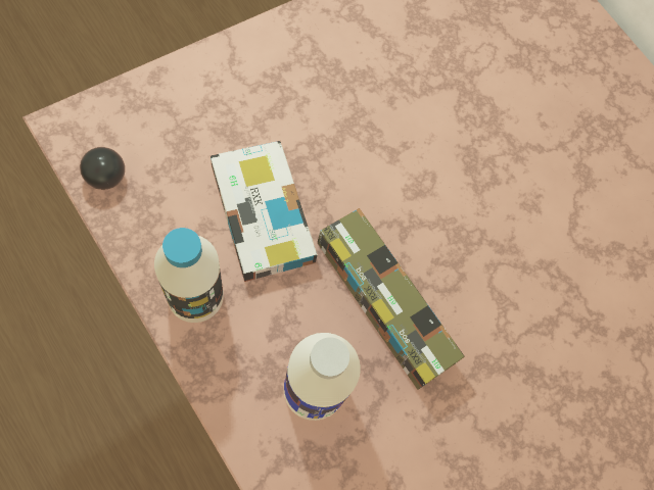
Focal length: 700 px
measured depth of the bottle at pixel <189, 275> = 22.9 inches
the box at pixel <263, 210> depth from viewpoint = 27.9 inches
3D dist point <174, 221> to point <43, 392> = 37.0 inches
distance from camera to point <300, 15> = 32.7 inches
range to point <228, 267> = 28.0 inches
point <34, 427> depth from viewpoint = 57.6 inches
